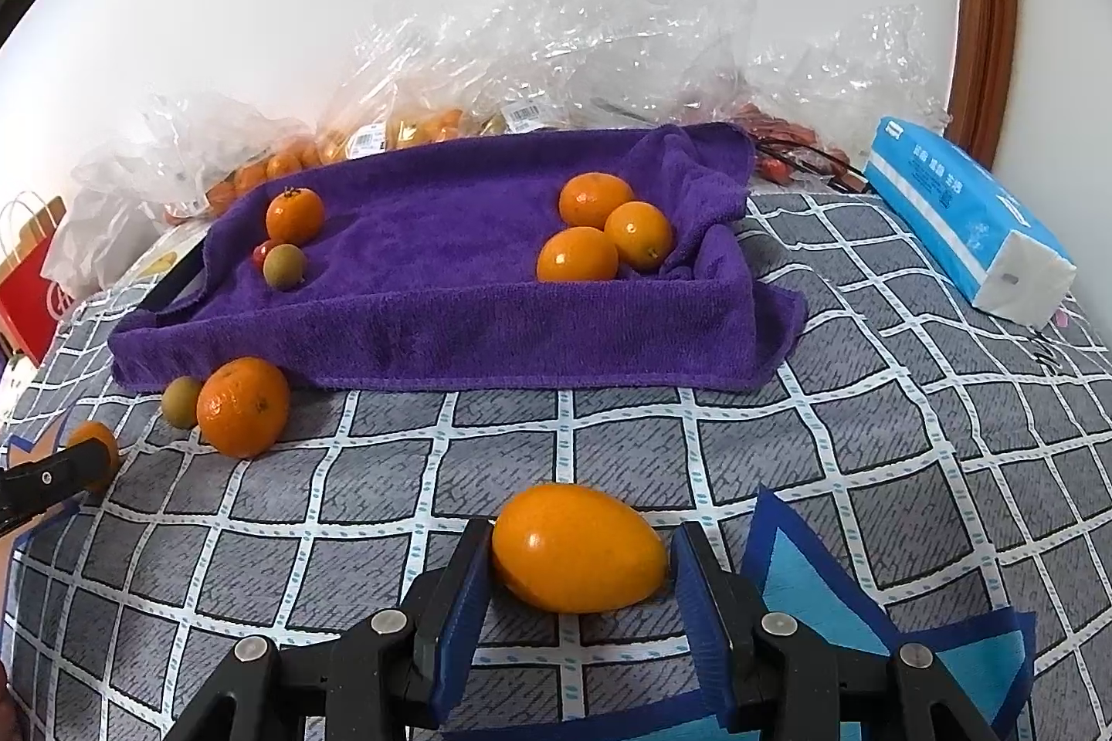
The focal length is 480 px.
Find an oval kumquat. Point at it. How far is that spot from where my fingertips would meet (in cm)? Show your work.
Where the fingertips would meet: pixel (588, 543), depth ≈ 12.9 cm
Oval kumquat: pixel (580, 548), depth ≈ 10.0 cm
Forward = object depth - fingertip depth = 10.0 - 12.9 = -2.9 cm
Right of the fingertips ≈ -0.2 cm
Down from the fingertips ≈ -0.7 cm
Straight-line distance = √(forward² + right² + down²) = √((-2.9)² + (-0.2)² + (-0.7)²) = 3.0 cm
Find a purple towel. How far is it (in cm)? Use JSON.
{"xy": [452, 319], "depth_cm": 15.4}
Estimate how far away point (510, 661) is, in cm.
10.3
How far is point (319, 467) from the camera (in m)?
0.149
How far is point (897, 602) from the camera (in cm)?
10.4
